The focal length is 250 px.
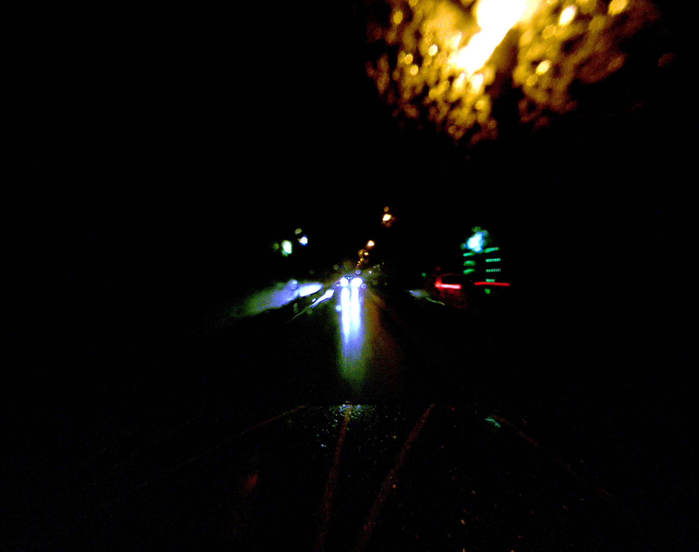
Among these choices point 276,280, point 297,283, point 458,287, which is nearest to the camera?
point 458,287

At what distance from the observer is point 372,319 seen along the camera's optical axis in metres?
9.43

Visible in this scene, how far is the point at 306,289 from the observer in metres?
18.4

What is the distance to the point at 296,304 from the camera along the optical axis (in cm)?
1372

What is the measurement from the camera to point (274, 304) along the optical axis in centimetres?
1102

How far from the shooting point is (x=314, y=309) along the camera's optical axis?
12806 millimetres

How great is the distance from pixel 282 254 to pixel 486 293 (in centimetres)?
988

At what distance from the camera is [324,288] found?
2929 cm

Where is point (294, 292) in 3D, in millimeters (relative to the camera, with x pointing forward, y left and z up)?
(15102, 3496, -825)

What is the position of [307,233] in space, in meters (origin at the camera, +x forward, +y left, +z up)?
(16.63, 2.92, 3.10)

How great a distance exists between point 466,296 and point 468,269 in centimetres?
974

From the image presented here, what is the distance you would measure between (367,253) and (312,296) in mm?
18042

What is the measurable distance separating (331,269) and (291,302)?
89.2ft

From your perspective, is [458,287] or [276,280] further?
[276,280]

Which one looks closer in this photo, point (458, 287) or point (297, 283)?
point (458, 287)

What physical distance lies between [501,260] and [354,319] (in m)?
7.35

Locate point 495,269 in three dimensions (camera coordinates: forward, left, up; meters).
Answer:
(11.75, -6.93, 0.42)

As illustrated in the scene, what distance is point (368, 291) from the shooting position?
26.6 m

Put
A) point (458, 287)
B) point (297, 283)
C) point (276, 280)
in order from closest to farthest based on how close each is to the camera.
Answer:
point (458, 287) → point (276, 280) → point (297, 283)

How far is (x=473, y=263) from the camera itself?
13718mm

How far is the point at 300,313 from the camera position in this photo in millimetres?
10574

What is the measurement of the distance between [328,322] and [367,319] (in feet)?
5.02
